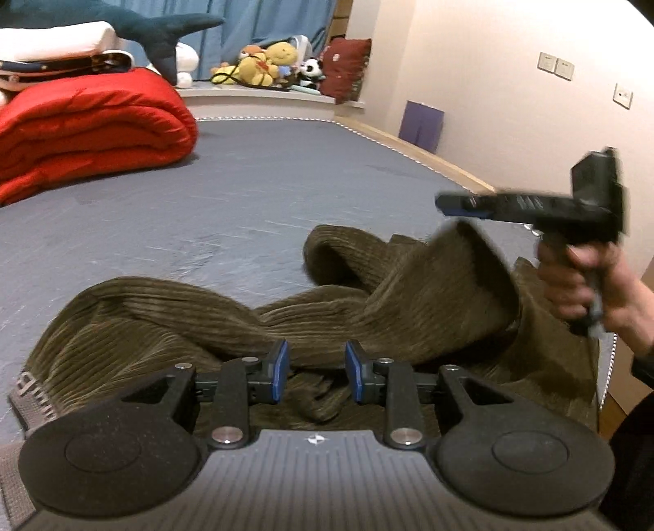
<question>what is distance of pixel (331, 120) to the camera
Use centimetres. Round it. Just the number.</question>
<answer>146</answer>
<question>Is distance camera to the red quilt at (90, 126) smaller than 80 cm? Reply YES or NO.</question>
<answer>YES.</answer>
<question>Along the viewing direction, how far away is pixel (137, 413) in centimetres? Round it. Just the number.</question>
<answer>6</answer>
